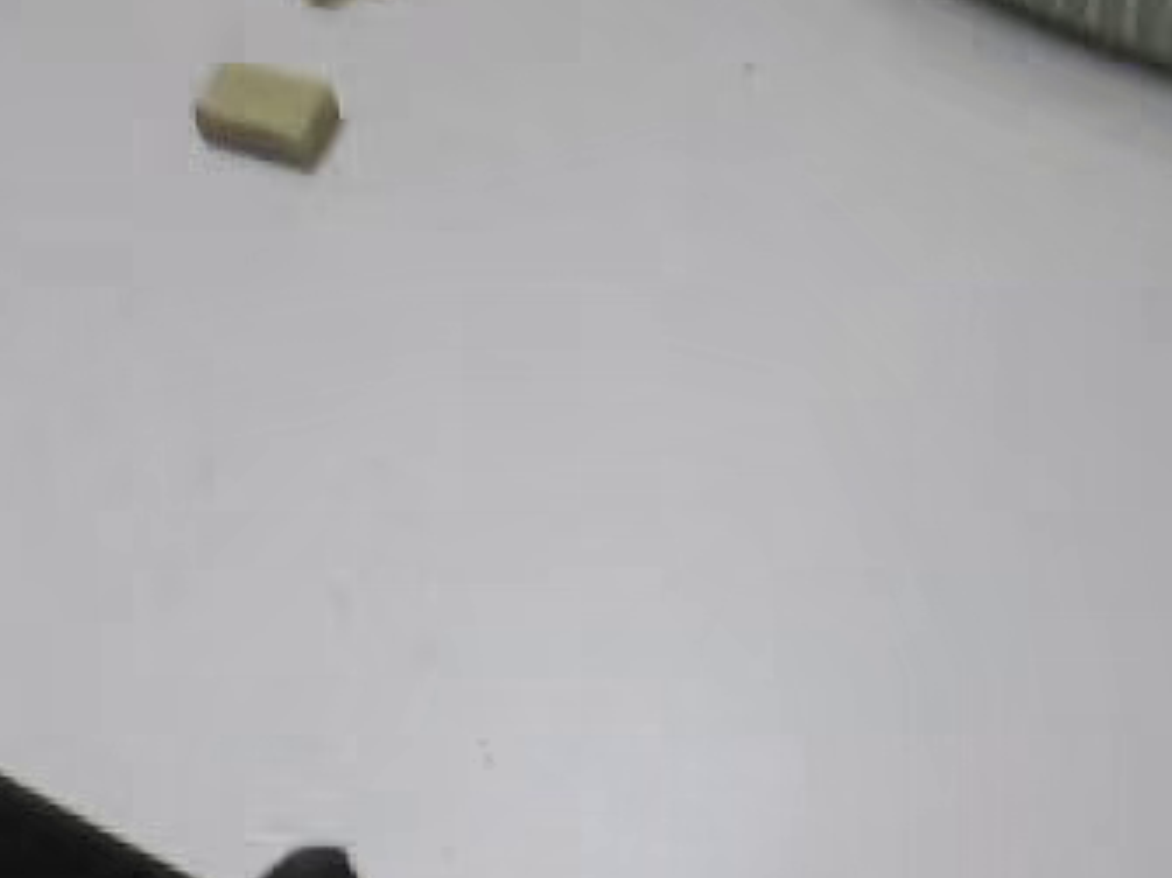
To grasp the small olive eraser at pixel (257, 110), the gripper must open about 1 inch.
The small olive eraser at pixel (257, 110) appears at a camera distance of 18 inches.
